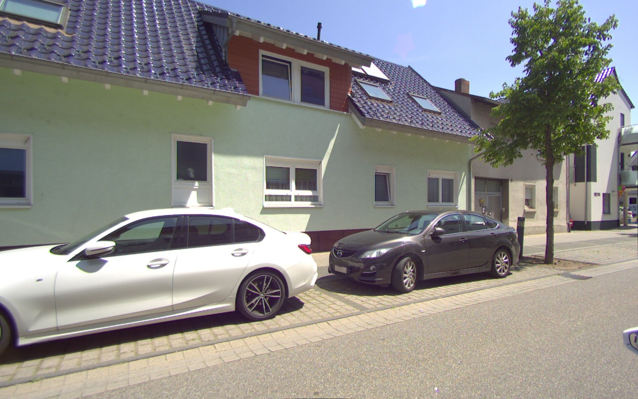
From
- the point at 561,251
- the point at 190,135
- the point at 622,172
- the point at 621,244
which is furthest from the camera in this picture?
the point at 622,172

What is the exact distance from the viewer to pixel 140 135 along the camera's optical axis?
7775 millimetres

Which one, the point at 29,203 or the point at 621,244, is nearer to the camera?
the point at 29,203

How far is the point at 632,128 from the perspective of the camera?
908 inches

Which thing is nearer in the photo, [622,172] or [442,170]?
[442,170]

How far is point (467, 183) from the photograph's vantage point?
568 inches

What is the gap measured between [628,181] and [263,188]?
2717cm

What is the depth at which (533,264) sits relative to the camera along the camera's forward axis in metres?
8.15

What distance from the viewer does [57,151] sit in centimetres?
694

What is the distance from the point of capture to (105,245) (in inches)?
140

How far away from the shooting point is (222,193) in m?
8.77

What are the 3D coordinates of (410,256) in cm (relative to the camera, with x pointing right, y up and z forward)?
(161, -94, 591)

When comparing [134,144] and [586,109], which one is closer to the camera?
[134,144]

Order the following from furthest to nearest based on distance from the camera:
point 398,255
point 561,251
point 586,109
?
point 561,251
point 586,109
point 398,255

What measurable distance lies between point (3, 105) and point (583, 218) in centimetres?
2809

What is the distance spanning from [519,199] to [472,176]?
4.16 meters

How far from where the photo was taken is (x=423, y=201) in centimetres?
1296

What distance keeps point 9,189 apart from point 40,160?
2.70 ft

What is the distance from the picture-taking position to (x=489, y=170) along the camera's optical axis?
50.9 feet

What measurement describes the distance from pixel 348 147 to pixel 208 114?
181 inches

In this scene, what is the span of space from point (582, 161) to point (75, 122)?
87.6ft

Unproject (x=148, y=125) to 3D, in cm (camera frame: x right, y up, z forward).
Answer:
(-415, 176, 785)

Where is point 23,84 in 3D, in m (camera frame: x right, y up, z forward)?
(-6.06, 2.29, 6.66)
